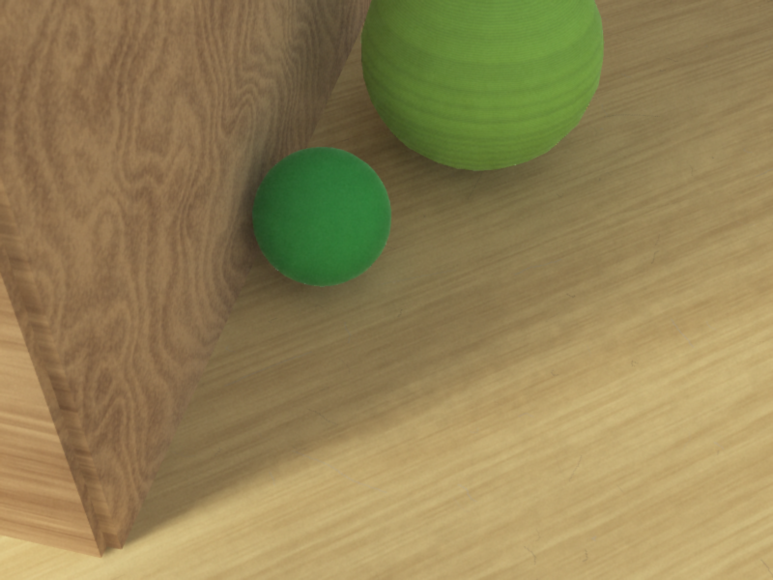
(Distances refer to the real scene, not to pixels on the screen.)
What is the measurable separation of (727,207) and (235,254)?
6.62 inches

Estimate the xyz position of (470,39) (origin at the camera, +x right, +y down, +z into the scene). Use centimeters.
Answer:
(2.5, -7.6, 33.3)

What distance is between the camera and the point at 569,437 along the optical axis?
309 mm

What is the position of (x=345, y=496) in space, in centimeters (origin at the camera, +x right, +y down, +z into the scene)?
(-1.1, 5.5, 29.5)

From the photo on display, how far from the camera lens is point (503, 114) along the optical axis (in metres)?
0.342

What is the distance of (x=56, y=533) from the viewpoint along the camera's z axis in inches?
10.93

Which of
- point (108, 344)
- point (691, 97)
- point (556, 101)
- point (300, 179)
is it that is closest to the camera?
point (108, 344)

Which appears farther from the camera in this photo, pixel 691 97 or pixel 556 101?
pixel 691 97

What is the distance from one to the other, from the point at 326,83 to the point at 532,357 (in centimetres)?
14.1

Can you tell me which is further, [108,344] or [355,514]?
[355,514]

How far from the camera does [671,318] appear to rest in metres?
0.340

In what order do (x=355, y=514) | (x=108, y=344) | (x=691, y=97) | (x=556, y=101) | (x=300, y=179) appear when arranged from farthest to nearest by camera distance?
1. (x=691, y=97)
2. (x=556, y=101)
3. (x=300, y=179)
4. (x=355, y=514)
5. (x=108, y=344)

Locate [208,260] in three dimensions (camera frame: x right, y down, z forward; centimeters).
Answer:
(-5.0, -0.8, 31.1)

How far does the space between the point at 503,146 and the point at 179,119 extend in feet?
0.398

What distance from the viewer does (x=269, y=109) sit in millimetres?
343

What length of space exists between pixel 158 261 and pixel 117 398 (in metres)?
0.036

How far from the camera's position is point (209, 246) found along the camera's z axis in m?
0.309

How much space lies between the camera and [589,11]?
35.0cm

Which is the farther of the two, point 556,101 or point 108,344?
point 556,101

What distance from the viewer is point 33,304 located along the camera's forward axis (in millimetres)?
217

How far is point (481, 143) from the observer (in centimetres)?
35.1

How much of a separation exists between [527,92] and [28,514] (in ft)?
0.618

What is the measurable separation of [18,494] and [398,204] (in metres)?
0.163
